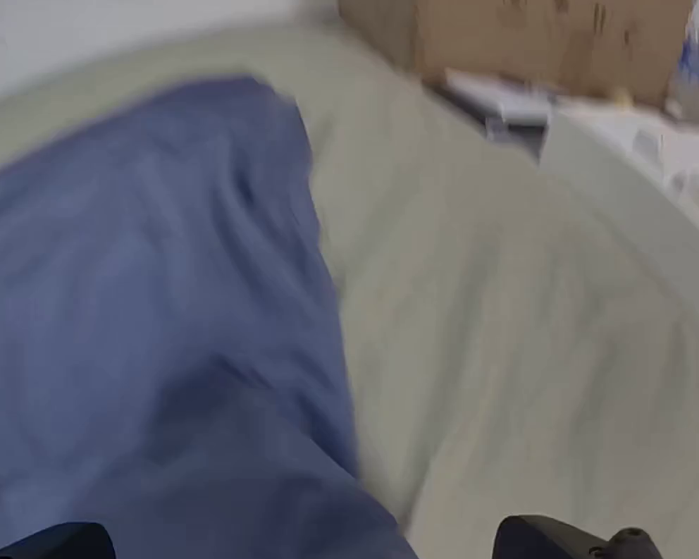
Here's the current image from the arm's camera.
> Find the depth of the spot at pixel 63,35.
That's 77.2 cm.
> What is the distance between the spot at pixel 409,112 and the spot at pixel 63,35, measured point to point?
That's roughly 99.5 cm.
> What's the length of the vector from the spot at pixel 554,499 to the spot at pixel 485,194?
Just about 24.3 cm.
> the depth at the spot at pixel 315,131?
Somewhere near 39.8 cm.
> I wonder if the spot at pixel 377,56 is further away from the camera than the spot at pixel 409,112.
Yep
